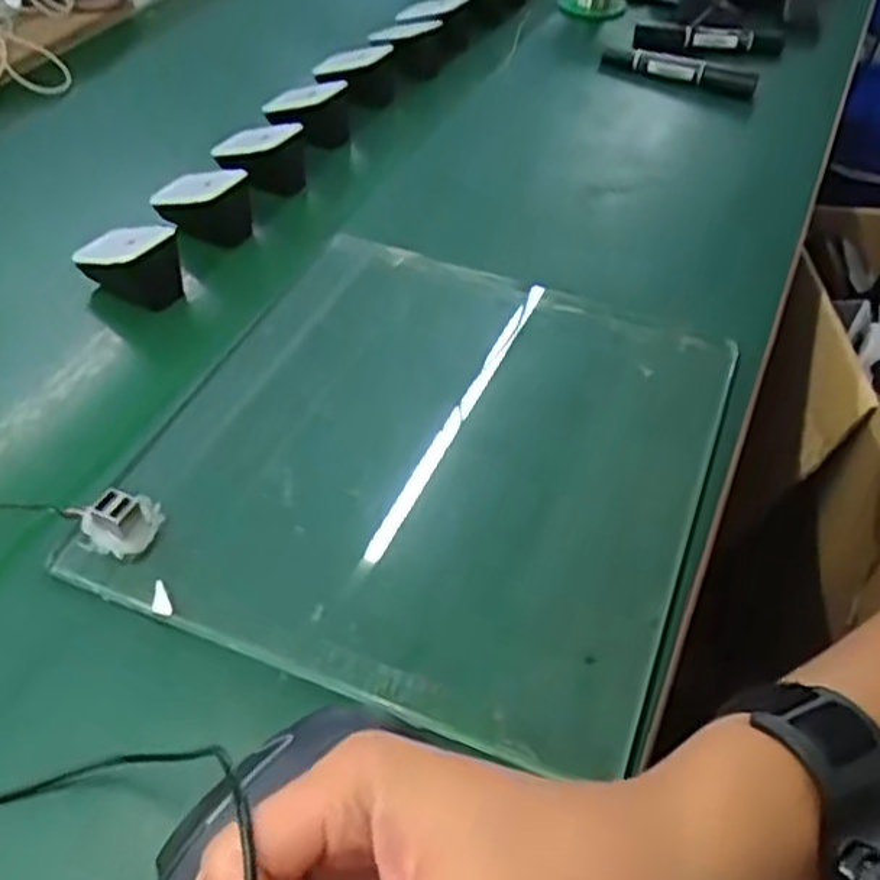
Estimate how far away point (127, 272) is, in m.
0.54
